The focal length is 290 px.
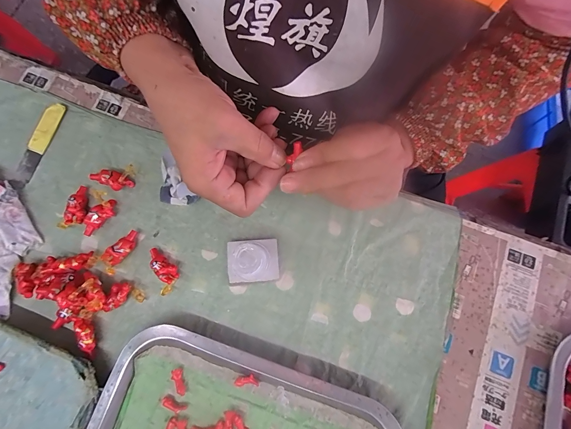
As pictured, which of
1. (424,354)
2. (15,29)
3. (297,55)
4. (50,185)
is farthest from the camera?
(15,29)

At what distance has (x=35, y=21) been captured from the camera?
1.19m

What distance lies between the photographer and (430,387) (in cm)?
26.7

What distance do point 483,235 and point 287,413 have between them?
0.865 ft

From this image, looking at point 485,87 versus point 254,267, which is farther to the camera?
point 485,87

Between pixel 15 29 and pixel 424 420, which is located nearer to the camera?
pixel 424 420

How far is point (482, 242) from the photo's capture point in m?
0.30

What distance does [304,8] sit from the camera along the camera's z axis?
8.31 inches

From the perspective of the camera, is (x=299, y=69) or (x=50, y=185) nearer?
(x=299, y=69)

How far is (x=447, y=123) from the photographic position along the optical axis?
0.29 m

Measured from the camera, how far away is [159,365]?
0.27 m

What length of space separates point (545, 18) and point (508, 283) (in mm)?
249

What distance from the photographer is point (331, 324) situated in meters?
0.28

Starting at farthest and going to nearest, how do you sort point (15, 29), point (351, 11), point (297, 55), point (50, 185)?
point (15, 29)
point (50, 185)
point (297, 55)
point (351, 11)

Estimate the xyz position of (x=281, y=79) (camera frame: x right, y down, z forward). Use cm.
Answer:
(-0.4, -11.8, 25.1)

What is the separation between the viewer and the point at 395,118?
0.31m

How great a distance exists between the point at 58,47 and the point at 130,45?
1.38 m

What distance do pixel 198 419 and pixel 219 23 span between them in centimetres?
32.9

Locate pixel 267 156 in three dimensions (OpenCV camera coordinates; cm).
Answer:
(-1.4, -4.7, 23.5)

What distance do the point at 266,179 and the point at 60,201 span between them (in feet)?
0.77

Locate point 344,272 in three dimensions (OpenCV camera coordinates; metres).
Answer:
(0.060, 0.059, 0.292)

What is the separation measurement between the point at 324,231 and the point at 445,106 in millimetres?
174

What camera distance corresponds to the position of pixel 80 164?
0.32 metres
